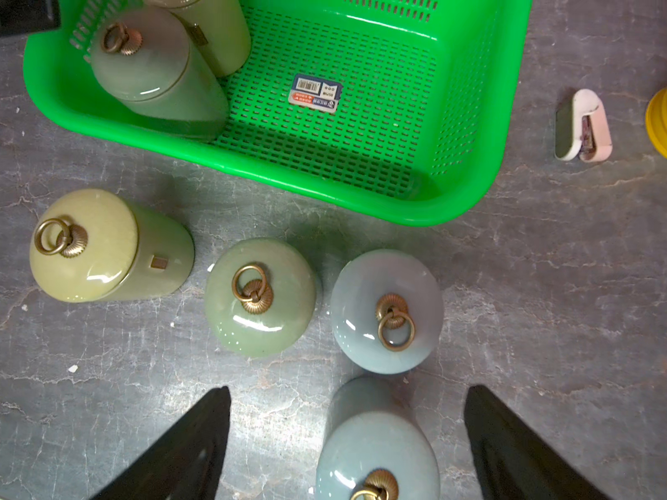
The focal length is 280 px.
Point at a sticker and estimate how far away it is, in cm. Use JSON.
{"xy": [316, 92], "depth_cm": 31.6}
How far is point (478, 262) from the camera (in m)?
0.287
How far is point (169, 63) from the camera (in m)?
0.226
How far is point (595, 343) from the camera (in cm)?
27.2
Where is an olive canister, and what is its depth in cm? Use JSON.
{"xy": [110, 251], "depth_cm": 20.3}
